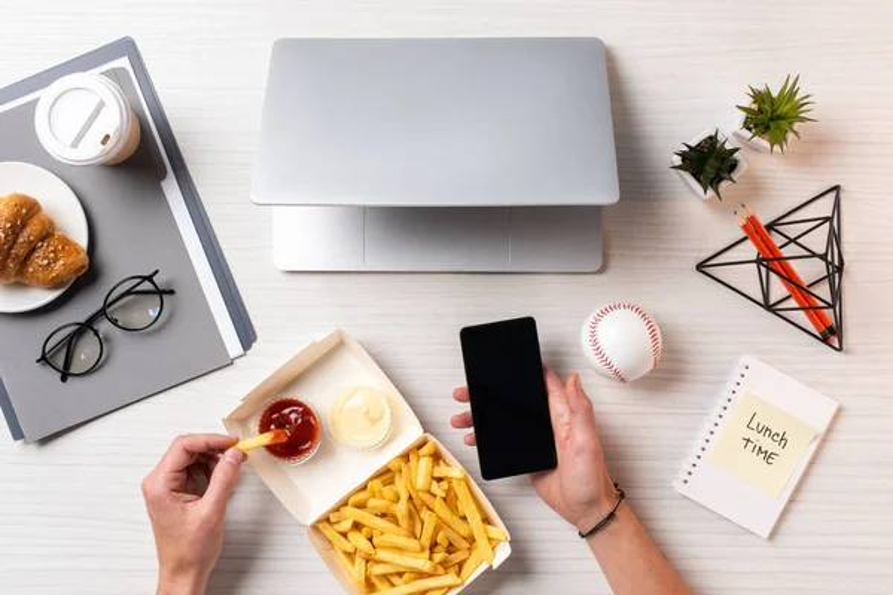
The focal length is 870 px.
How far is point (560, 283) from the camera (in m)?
0.85
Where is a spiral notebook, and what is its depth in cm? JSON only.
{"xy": [755, 446], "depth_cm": 83.0}
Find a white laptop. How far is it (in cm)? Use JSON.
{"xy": [436, 153], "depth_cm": 73.3}
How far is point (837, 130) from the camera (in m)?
0.86
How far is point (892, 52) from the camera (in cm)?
86.9
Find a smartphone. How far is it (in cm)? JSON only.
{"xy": [508, 397], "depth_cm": 81.4}
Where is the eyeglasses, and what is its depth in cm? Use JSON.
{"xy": [118, 311], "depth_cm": 85.3}
